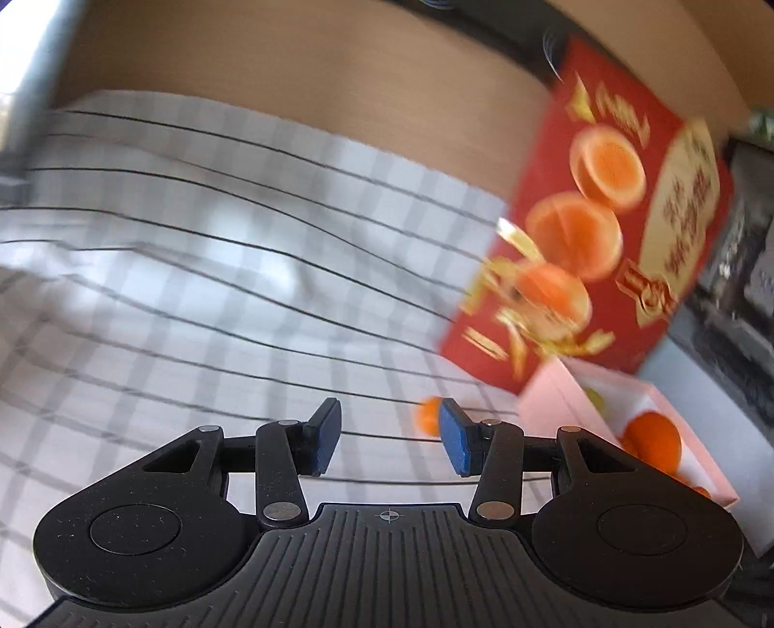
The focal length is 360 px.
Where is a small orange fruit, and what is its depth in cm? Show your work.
Position in the image: (428, 410)
Endpoints: (426, 434), (429, 397)
Size in the image = sqrt((429 - 426)^2 + (434 - 397)^2) = 37 px
Physical size: about 2.7 cm
Distance from the camera = focal length * physical size / size in the image = 360 * 2.7 / 37 = 26.3 cm
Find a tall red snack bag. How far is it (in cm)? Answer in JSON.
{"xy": [619, 208], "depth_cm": 26.3}
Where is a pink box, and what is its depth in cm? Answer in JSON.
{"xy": [555, 400], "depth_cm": 28.1}
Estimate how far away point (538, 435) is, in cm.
28.6
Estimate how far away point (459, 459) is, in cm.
10.8
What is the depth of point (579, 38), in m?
0.245
